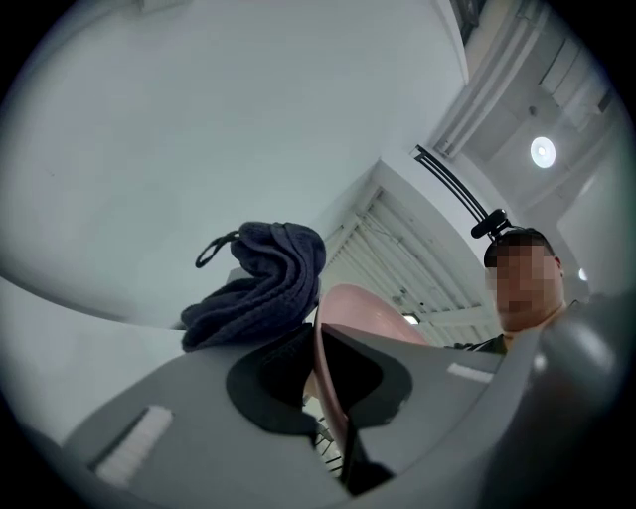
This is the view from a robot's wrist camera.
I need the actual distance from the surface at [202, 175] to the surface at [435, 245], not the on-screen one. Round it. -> 1.91 m
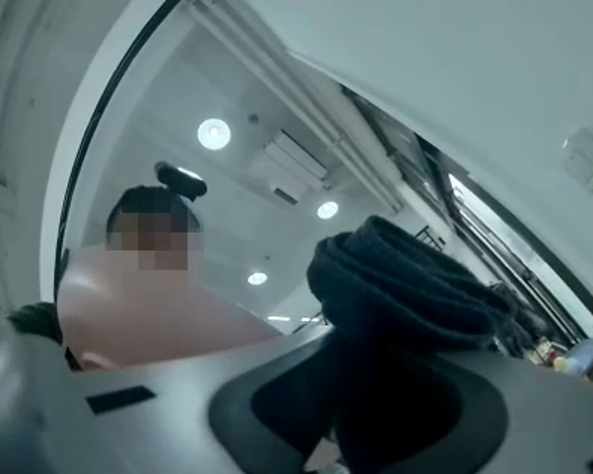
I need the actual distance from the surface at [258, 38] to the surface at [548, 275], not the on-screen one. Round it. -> 4.03 m
